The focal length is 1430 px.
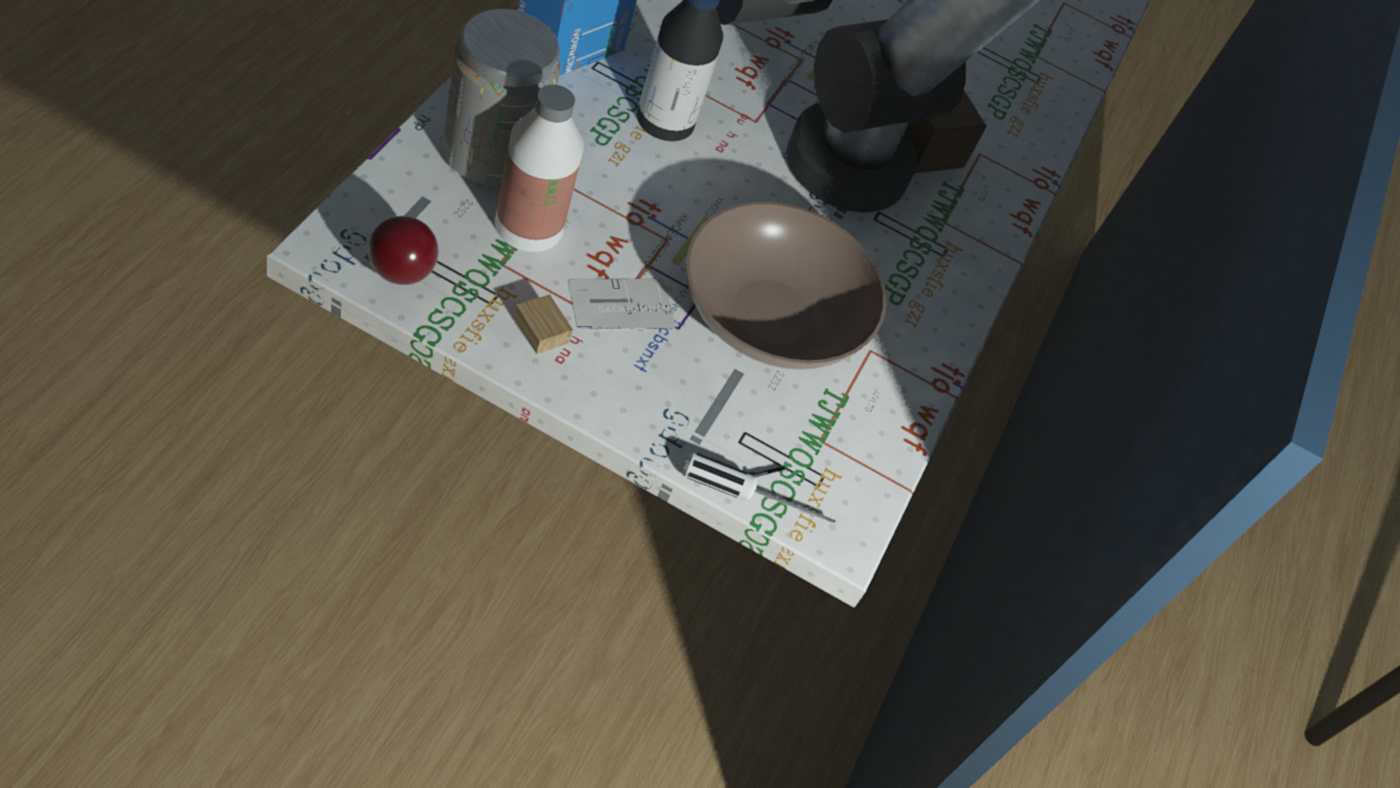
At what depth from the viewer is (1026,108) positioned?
4.975 feet

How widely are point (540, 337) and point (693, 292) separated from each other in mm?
133

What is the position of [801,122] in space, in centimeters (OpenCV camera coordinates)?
(9.7, -25.9, 136.5)

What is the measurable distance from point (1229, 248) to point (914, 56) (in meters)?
0.34

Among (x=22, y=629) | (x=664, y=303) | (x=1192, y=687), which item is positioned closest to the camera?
(x=664, y=303)

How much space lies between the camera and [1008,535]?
161.2cm

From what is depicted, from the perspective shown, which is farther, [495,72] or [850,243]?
[850,243]

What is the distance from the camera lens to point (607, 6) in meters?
1.34

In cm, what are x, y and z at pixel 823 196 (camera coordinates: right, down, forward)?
(11.7, -18.7, 135.0)

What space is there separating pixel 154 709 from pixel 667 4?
3.225 feet

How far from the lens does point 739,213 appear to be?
4.147 ft

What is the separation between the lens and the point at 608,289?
1.23m

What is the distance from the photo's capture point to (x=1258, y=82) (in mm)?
1621

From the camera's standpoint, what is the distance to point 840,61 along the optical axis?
127.2cm

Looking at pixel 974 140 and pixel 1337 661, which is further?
pixel 1337 661

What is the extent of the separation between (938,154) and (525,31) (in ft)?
1.43

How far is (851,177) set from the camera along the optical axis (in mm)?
1337
